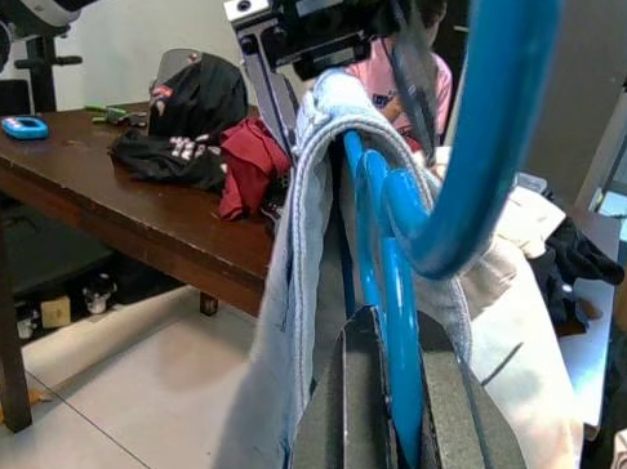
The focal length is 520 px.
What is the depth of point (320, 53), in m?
0.245
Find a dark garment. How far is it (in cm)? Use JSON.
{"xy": [203, 99], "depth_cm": 80.1}
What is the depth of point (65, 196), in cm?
75.1
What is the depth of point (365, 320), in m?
0.089
